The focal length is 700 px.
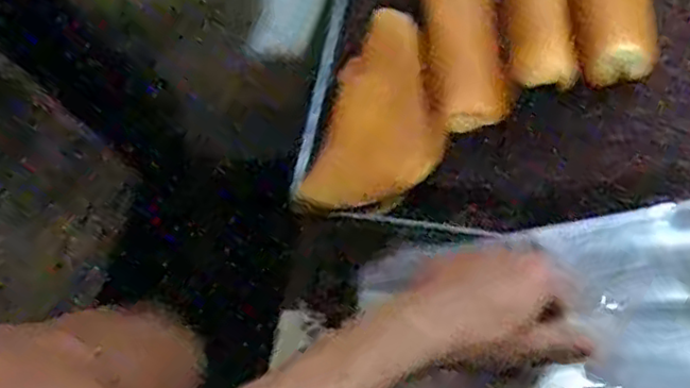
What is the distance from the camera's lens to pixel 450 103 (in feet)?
1.53

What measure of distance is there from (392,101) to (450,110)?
0.131 ft

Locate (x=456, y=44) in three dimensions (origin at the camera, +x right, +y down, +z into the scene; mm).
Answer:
(74, -98, 462)

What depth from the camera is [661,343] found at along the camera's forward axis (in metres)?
0.41

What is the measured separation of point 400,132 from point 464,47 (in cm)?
6.9

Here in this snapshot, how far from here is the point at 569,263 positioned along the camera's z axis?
418 mm

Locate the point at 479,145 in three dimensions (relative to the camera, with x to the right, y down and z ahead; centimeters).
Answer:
(9.2, -3.4, 47.5)

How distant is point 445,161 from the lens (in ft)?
1.55

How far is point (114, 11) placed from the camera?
57.1cm

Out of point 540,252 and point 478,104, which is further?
point 478,104

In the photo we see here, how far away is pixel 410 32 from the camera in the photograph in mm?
482

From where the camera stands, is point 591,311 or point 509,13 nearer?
point 591,311

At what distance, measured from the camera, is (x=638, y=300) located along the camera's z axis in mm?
411

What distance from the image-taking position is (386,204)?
47.9 cm

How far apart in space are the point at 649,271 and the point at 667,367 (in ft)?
0.20

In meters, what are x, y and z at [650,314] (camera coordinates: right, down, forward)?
(0.190, 0.074, 0.409)

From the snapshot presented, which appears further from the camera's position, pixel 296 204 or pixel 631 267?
pixel 296 204

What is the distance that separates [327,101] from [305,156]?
1.62 inches

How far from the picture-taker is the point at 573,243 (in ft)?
1.37

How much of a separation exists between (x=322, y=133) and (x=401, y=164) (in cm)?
6.1

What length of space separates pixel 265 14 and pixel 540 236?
286 millimetres
